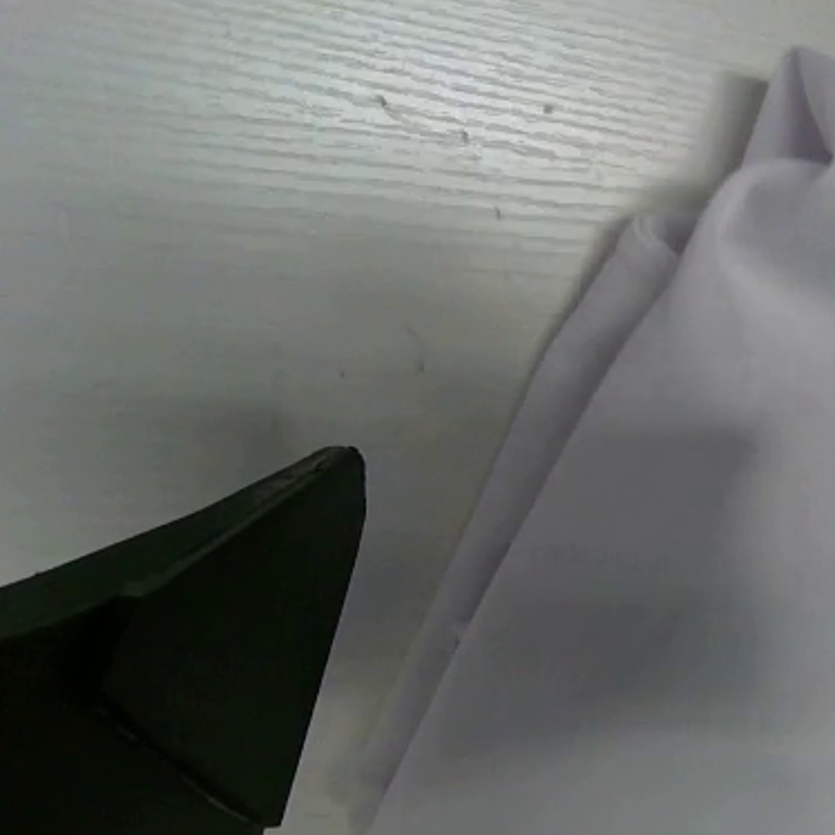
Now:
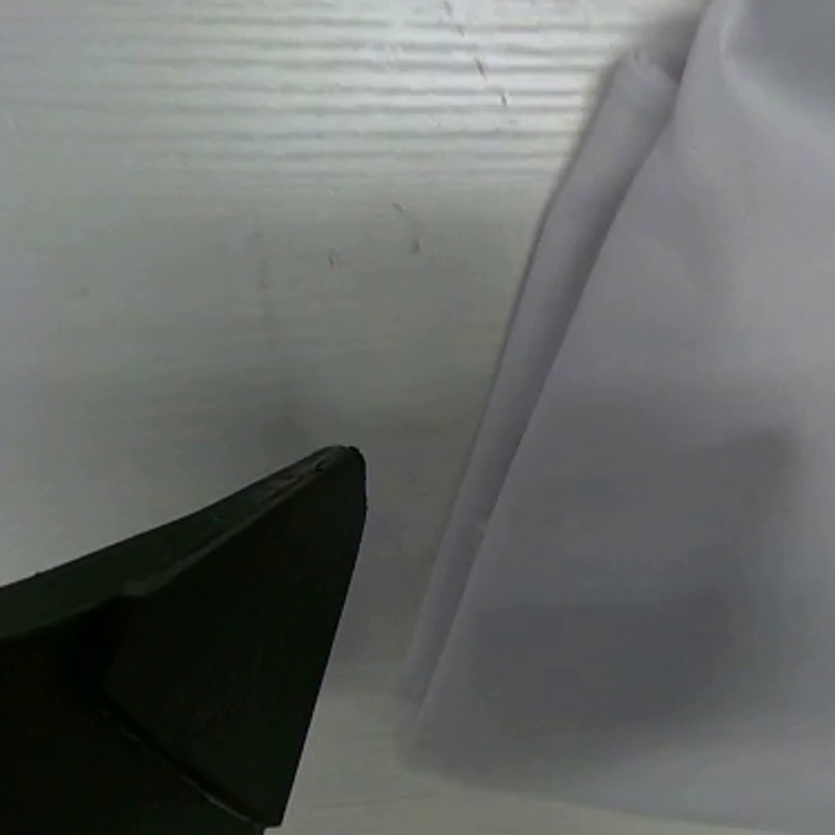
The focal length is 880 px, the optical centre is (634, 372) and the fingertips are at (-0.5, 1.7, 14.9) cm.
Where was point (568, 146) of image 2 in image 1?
[569, 289]
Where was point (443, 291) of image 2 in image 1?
[441, 410]
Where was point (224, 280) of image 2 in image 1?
[241, 381]
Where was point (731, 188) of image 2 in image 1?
[716, 347]
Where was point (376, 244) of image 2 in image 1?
[384, 362]
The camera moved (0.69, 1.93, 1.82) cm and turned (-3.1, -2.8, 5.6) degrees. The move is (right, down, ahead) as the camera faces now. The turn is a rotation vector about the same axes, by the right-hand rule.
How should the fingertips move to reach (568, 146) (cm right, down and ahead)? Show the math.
In image 1: (569, 289)
Lens distortion: small
Corrected for the turn = (569, 289) rotated by (3.1, 2.8, -5.6) degrees = (602, 246)
Parallax in y = 246 − 146 = 100 px
Pixels from centre = 246 − 372 = -126 px
Depth = (focal length × move down − pixels from centre × move ahead) / parallax = (880 × 1.93 − (-126) × 1.82) / 100 = (1698.4 − (-229.32)) / 100 = 1927.72 / 100 = 19.3 cm
Right of the camera = (x − centre x) × depth / focal length = (568 − 634) × 19.3 / 880 = -1.4 cm
Down from the camera = (y − centre y) × depth / focal length = (146 − 372) × 19.3 / 880 = -5.0 cm
Offset = (right, down, depth) − fingertips = (-1.4, -5.0, 19.3) − (-0.5, 1.7, 14.9) = (-0.9, -6.7, 4.4) cm
Would the fingertips close on that exact spot? no
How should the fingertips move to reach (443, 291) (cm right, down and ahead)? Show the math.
In image 1: (441, 410)
Lens distortion: small
Corrected for the turn = (441, 410) rotated by (3.1, 2.8, -5.6) degrees = (488, 379)
Parallax in y = 379 − 291 = 88 px
Pixels from centre = 379 − 372 = 7 px
Depth = (focal length × move down − pixels from centre × move ahead) / parallax = (880 × 1.93 − 7 × 1.82) / 88 = (1698.4 − 12.74) / 88 = 1685.66 / 88 = 19.2 cm
Right of the camera = (x − centre x) × depth / focal length = (443 − 634) × 19.2 / 880 = -4.2 cm
Down from the camera = (y − centre y) × depth / focal length = (291 − 372) × 19.2 / 880 = -1.8 cm
Offset = (right, down, depth) − fingertips = (-4.2, -1.8, 19.2) − (-0.5, 1.7, 14.9) = (-3.7, -3.5, 4.3) cm
Would the fingertips close on that exact spot? no
